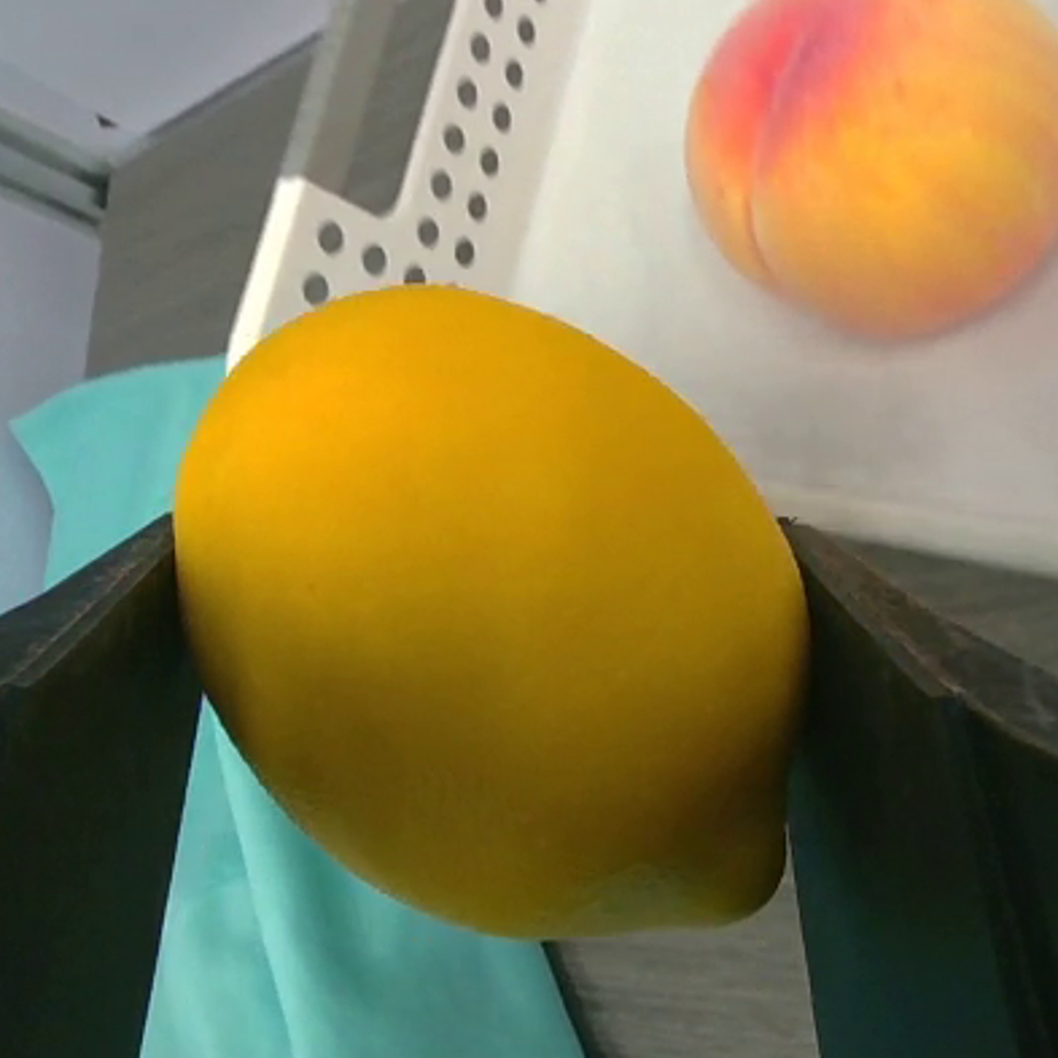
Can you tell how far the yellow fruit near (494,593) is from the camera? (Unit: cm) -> approx. 9.8 centimeters
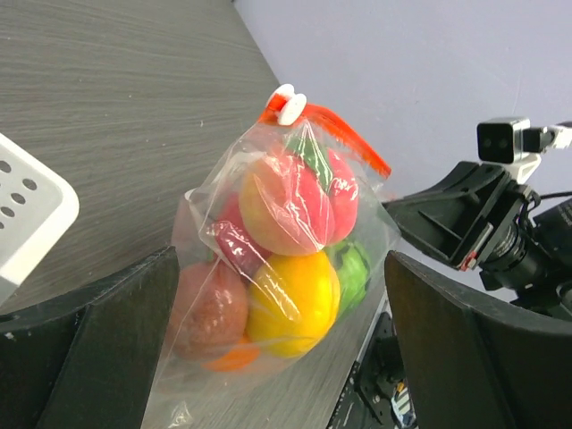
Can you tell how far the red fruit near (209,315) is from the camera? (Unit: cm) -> approx. 21.8 centimeters
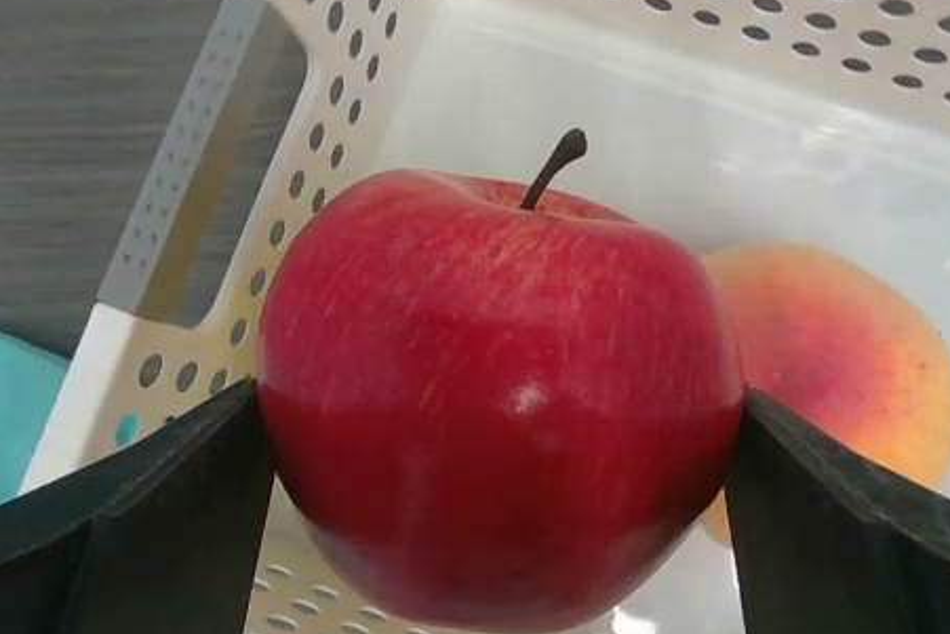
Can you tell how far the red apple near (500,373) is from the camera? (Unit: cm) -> approx. 10.7 centimeters
